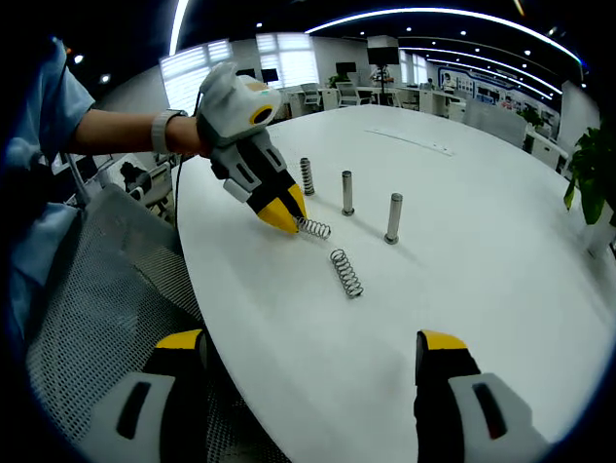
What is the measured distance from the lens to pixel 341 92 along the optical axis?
10.129ft

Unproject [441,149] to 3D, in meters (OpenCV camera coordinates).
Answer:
(0.350, -0.220, 0.429)

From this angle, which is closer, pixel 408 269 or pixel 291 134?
pixel 408 269

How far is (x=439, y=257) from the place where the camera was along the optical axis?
0.193 m

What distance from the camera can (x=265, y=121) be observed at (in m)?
0.199

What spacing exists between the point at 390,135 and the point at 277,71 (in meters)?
4.830

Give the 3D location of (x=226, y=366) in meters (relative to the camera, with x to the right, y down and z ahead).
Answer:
(-0.073, 0.117, 0.142)

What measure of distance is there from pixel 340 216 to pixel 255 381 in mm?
217

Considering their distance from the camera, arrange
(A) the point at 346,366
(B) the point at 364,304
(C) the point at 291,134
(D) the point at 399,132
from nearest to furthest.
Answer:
1. (A) the point at 346,366
2. (B) the point at 364,304
3. (D) the point at 399,132
4. (C) the point at 291,134

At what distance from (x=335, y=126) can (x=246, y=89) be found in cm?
58.7

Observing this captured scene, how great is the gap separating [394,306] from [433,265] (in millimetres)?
69

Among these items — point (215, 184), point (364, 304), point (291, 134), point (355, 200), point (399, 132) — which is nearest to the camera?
point (364, 304)

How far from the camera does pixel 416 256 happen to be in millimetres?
201

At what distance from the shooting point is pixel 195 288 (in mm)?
213

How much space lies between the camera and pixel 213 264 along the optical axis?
23.8 cm

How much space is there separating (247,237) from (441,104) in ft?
19.057

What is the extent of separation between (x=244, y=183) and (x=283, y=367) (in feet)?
0.587

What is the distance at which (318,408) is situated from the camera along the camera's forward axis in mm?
109

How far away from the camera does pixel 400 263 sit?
0.652ft

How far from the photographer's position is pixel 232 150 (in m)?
0.200

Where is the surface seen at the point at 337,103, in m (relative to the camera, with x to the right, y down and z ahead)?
(0.521, -2.350, 3.230)

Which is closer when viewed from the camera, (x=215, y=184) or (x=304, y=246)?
(x=304, y=246)

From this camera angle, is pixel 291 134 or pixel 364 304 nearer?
pixel 364 304
